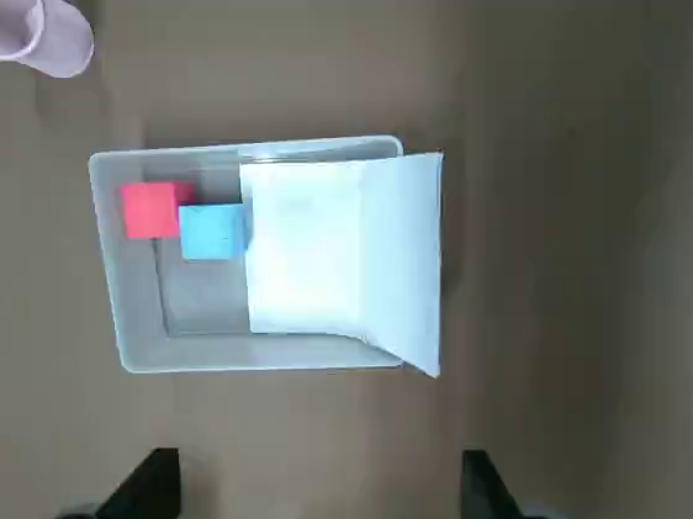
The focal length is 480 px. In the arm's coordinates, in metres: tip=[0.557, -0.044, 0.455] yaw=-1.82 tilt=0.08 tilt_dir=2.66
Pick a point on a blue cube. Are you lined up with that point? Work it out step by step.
Blue cube: pixel (213, 233)
Where the gripper would land: (354, 269)
Offset right in the picture ≈ -0.157 m
Offset up in the picture ≈ 0.050 m
Picture right, in the arm's axes = (cos(yaw), sin(yaw)) = (cos(-1.82), sin(-1.82)) = (-0.247, -0.969)
Picture up, in the arm's axes = (-sin(yaw), cos(yaw)) = (0.969, -0.247)
Move = offset right × picture right + offset up × picture up = -0.157 × (-0.247, -0.969) + 0.050 × (0.969, -0.247) = (0.087, 0.140) m
New position = tip + move = (0.557, -0.044) + (0.087, 0.140) = (0.644, 0.096) m
Length of the move = √(0.087² + 0.140²) = 0.165 m
Lined up (within 0.02 m)? 0.165 ≥ 0.02, so no
